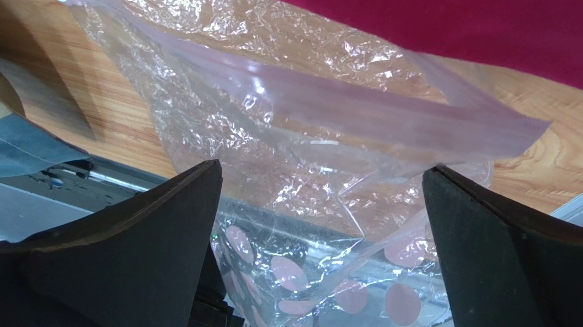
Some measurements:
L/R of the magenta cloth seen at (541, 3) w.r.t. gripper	right
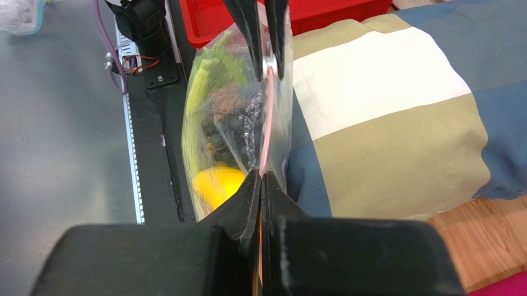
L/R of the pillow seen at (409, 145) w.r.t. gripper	right
